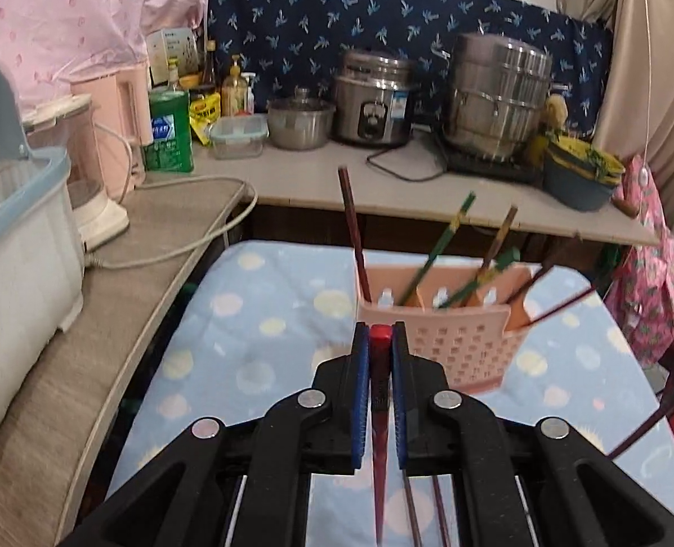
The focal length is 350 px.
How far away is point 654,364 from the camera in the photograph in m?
0.761

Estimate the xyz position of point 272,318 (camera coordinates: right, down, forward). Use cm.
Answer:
(-8.8, 6.2, 46.1)

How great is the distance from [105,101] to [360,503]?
690 millimetres

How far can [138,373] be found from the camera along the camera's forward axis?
1.223ft

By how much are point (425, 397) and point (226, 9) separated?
4.251ft

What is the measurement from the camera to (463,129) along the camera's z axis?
0.784 m

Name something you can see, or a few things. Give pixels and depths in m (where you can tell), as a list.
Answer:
- table [278,327]: 0.451 m
- green bottle [171,131]: 0.629 m
- small lidded pot [300,122]: 0.813 m
- red chopstick [379,484]
- rice cooker [374,107]: 0.815 m
- pink perforated utensil basket [464,346]: 0.313 m

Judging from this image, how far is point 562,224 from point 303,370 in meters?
0.645

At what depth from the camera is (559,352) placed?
1.344 ft

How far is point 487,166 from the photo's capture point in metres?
0.790

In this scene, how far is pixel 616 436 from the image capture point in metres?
0.292

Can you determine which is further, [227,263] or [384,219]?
[384,219]

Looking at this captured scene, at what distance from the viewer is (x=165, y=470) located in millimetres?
57

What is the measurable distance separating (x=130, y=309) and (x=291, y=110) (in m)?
0.635

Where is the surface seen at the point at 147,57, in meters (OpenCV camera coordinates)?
(-0.594, -0.615, 0.770)

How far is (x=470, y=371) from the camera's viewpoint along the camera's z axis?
13.51 inches

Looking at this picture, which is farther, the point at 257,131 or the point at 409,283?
the point at 257,131

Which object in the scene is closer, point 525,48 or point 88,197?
point 88,197
